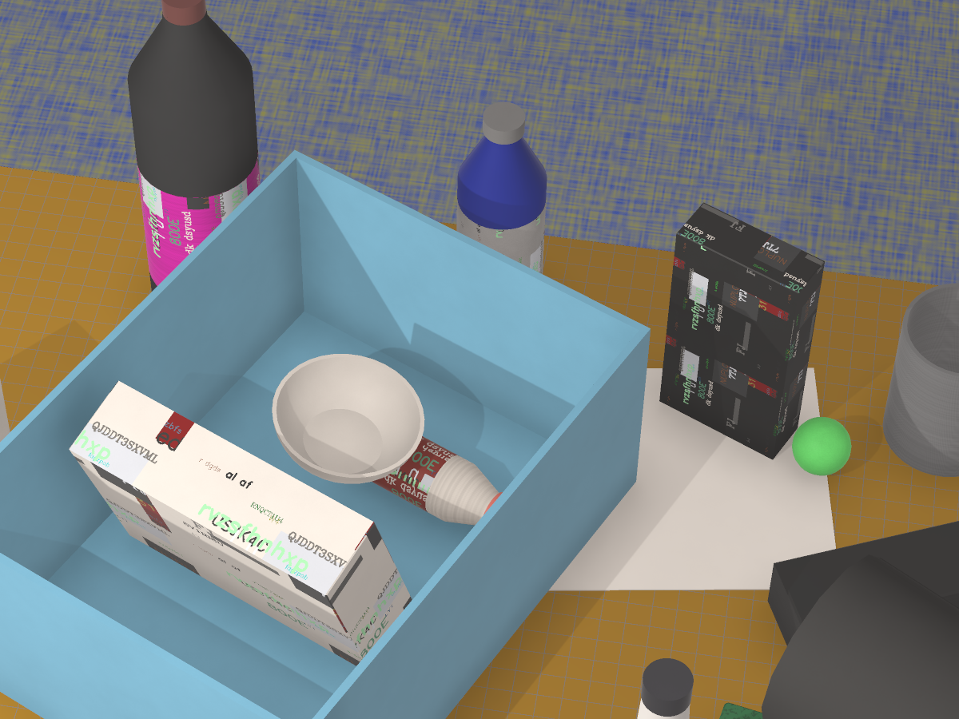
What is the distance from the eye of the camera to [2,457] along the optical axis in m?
1.81

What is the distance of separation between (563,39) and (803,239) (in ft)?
1.42

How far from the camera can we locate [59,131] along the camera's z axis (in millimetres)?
3324

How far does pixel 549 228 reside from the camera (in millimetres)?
3233

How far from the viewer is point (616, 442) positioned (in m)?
1.93

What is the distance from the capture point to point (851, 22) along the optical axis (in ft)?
11.38

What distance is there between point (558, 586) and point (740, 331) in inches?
8.72

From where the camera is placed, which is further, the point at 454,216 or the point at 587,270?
the point at 454,216

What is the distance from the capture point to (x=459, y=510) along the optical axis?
1.95 m

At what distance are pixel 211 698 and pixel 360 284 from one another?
43.8cm

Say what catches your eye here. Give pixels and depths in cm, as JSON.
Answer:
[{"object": "bowl", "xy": [348, 418], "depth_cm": 197.6}, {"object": "bottle", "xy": [190, 132], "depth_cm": 192.8}]

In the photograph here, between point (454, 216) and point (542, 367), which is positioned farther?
point (454, 216)

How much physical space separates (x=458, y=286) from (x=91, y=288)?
32.3 cm

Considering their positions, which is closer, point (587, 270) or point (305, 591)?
point (305, 591)

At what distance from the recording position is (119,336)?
1.88m

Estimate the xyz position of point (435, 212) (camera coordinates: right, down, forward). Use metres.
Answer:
(-0.051, -0.172, 3.246)

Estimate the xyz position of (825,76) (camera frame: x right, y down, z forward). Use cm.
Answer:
(42.6, -34.9, 340.5)

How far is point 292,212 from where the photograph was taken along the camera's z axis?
2018 mm
